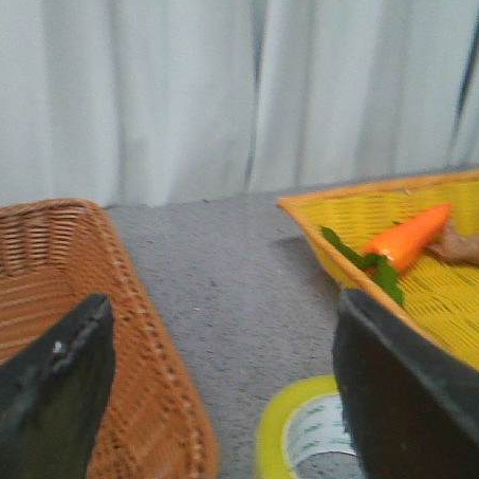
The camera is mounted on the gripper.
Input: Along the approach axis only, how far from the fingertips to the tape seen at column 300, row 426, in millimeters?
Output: 150 millimeters
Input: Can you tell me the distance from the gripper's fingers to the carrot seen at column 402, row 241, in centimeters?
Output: 41.7 centimeters
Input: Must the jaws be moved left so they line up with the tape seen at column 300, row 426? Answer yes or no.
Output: no
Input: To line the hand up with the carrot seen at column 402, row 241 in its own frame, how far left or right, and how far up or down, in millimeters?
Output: right: 176 millimeters; down: 136 millimeters
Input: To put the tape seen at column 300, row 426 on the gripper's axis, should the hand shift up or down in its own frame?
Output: down
